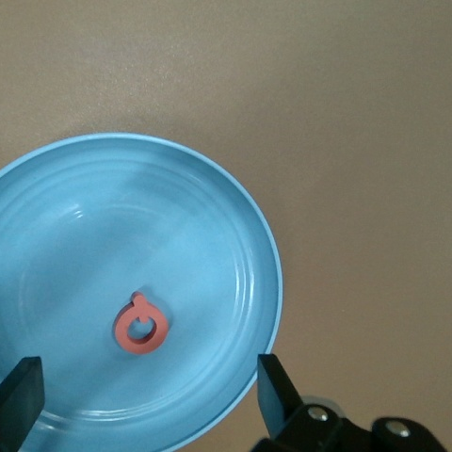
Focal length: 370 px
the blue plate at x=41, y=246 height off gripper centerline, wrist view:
Up by 0.043 meters.
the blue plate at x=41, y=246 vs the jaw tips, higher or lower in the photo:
Higher.
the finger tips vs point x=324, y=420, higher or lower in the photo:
Higher.
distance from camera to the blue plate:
0.210 meters.
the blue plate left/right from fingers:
Left by 0.066 meters.
